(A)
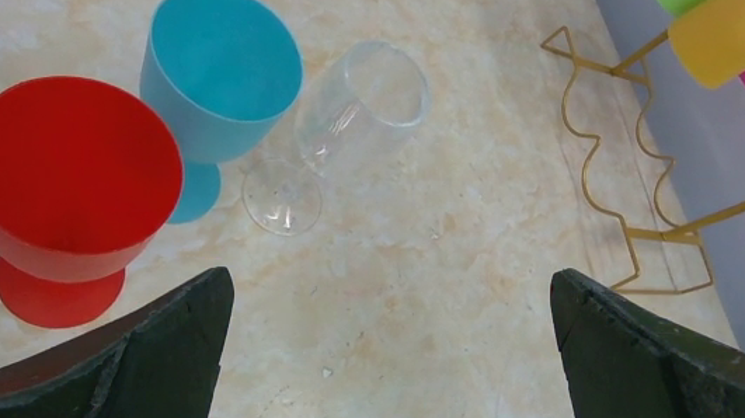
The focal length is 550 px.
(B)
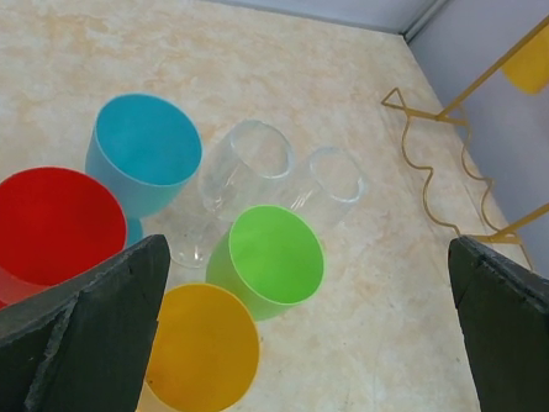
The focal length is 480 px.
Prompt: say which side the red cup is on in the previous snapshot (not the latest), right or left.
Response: left

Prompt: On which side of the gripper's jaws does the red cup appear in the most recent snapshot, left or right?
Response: left

